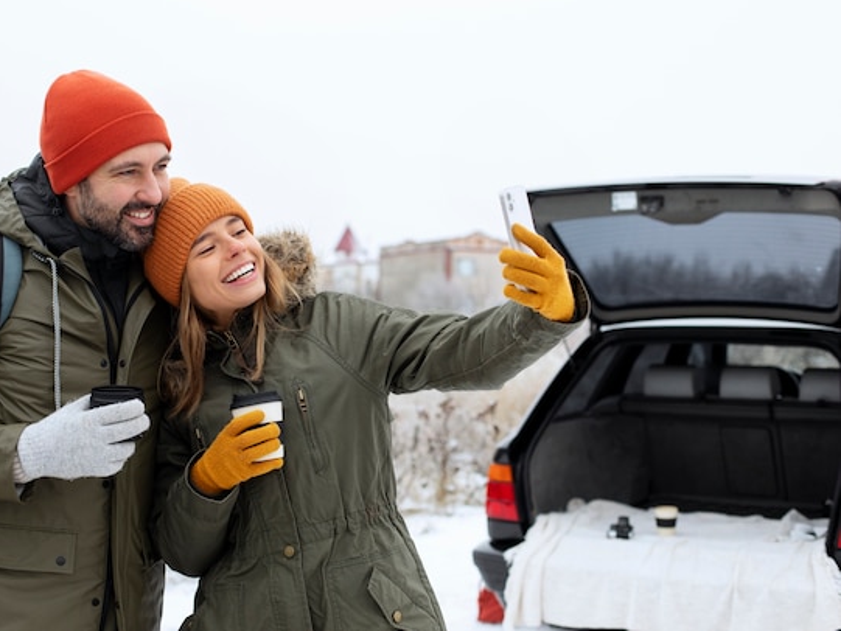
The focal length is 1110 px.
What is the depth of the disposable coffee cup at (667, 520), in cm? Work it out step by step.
Endpoints: (666, 505), (666, 535)
True size ≈ 12.4 cm
Size in the image = 535 - 505 = 30 px
Distance = focal length * true size / size in the image = 1110 * 12.4 / 30 = 458.8 cm
